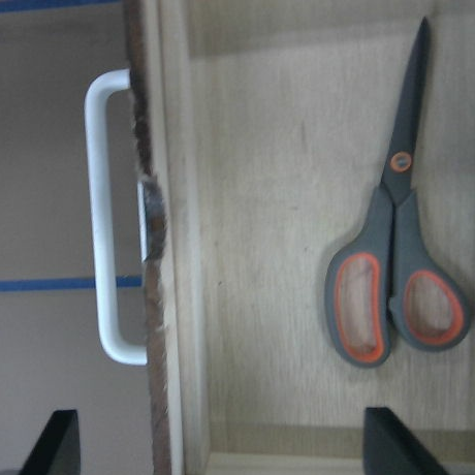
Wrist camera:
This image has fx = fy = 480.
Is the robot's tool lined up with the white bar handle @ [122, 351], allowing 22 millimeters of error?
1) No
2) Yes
1)
